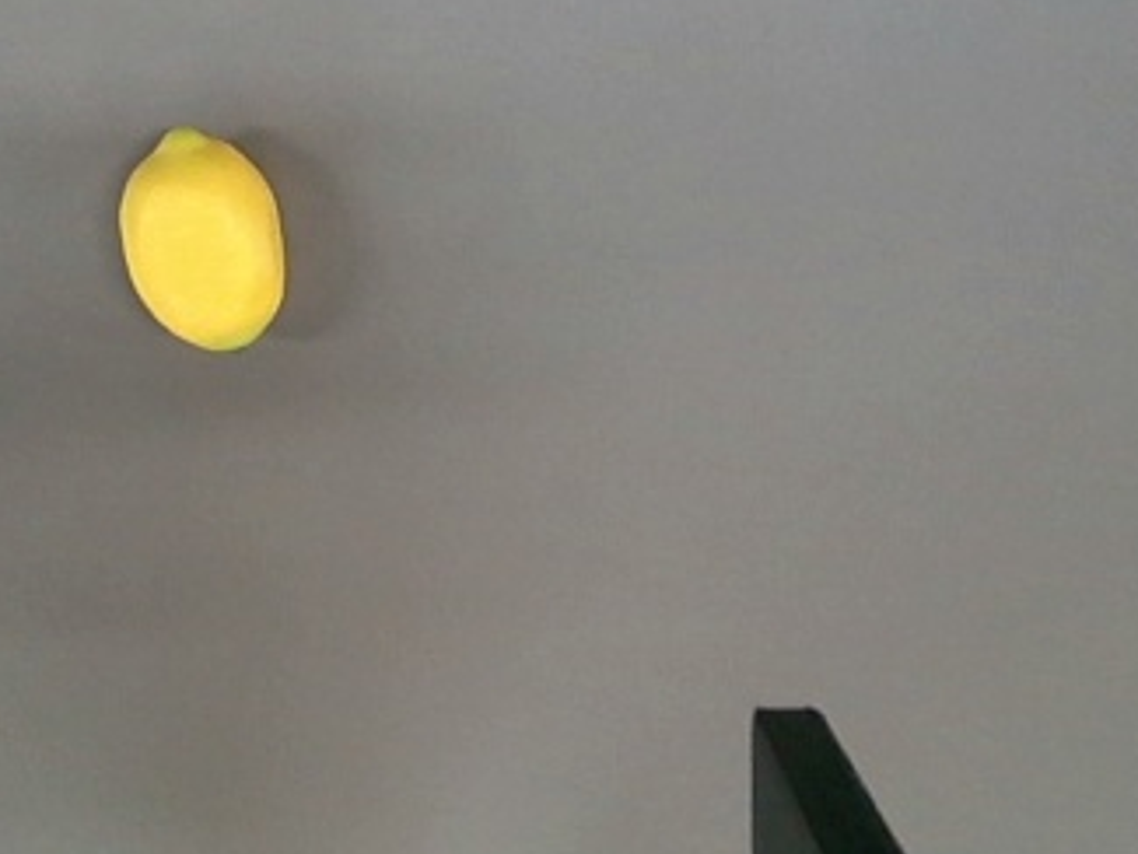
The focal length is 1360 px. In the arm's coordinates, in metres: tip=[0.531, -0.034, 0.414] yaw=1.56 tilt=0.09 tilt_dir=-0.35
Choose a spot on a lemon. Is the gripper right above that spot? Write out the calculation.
Lemon: pixel (204, 253)
Spot straight below the gripper: (436, 188)
Gap right in the image ≈ -0.089 m
Gap up in the image ≈ -0.015 m
Image right, in the arm's axes = (cos(yaw), sin(yaw)) = (cos(1.56), sin(1.56)) = (0.011, 1.000)
Image up, in the arm's axes = (-sin(yaw), cos(yaw)) = (-1.000, 0.011)
Move = gap right × image right + gap up × image up = -0.089 × (0.011, 1.000) + (-0.015) × (-1.000, 0.011) = (0.014, -0.089) m
Goal = tip + move = (0.531, -0.034) + (0.014, -0.089) = (0.545, -0.123) m
Length of the move = √(0.014² + (-0.089)²) = 0.090 m
Lined up (within 0.02 m)? 0.090 ≥ 0.02, so no
